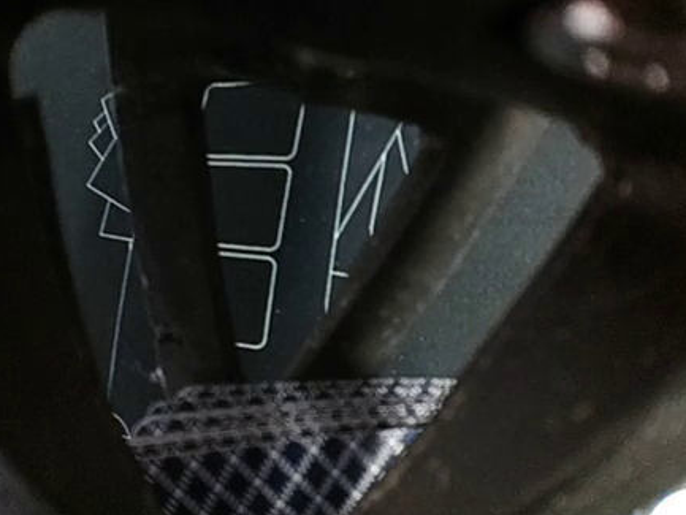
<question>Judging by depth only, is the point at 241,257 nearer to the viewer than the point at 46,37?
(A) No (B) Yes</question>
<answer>(B)</answer>
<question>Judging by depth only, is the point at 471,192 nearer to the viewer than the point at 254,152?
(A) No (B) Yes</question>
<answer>(B)</answer>
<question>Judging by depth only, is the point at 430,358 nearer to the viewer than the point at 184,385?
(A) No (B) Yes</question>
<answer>(A)</answer>
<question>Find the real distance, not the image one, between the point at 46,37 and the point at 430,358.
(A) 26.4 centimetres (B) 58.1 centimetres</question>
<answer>(A)</answer>
